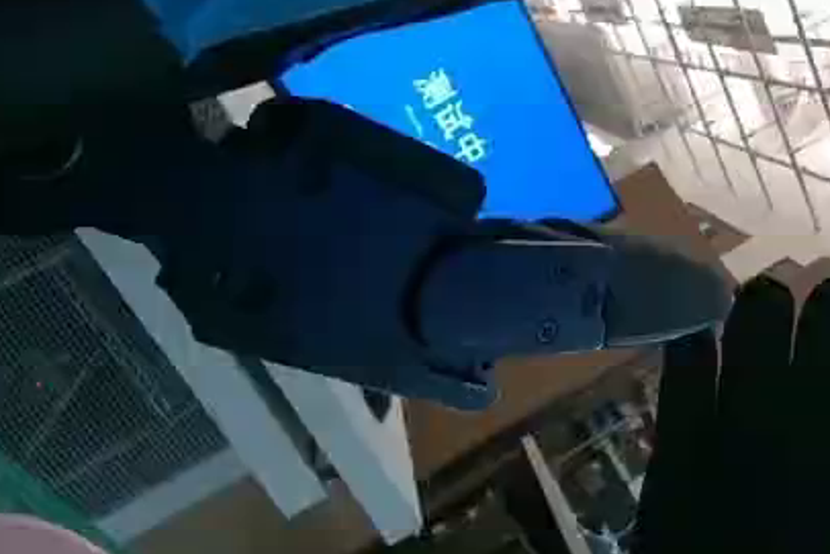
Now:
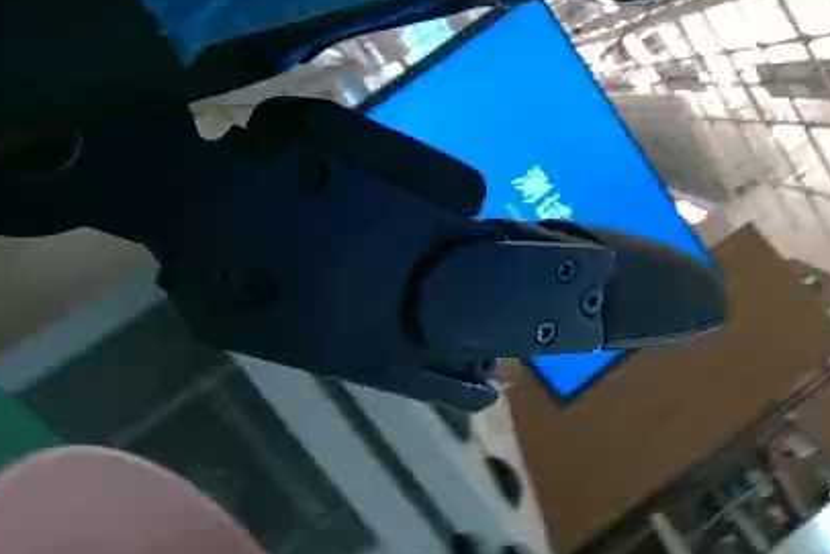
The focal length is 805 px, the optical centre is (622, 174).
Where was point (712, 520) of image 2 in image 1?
[580, 446]
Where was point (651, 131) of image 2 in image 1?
[567, 60]
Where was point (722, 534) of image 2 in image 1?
[588, 461]
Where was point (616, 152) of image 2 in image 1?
[528, 66]
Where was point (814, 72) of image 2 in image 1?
[737, 21]
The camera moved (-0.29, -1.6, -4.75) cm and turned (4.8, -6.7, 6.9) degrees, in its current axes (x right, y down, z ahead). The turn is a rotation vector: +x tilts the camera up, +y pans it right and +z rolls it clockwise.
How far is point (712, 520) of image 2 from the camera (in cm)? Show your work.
In image 1: (580, 446)
Lens distortion: small
Corrected for the turn = (580, 446) rotated by (-4.8, 6.7, -6.9) degrees = (713, 522)
Disparity in y = 522 - 520 = 2 px, too small to triangulate
Depth ≈ 356.5 cm
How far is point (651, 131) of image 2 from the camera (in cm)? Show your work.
In image 1: (567, 60)
Lens distortion: small
Corrected for the turn = (567, 60) rotated by (-4.8, 6.7, -6.9) degrees = (652, 130)
Disparity in x = 652 - 651 = 1 px, too small to triangulate
Depth ≈ 559.0 cm
